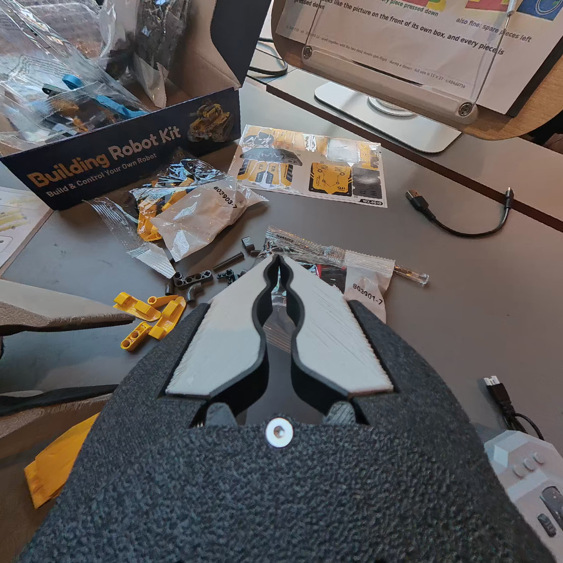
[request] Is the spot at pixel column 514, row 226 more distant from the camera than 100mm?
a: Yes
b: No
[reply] a
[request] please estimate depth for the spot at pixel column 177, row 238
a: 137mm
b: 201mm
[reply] b
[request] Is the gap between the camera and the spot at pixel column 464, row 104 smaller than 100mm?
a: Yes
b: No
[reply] b
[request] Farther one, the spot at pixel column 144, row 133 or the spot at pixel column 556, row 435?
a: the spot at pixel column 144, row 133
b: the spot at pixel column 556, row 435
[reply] a
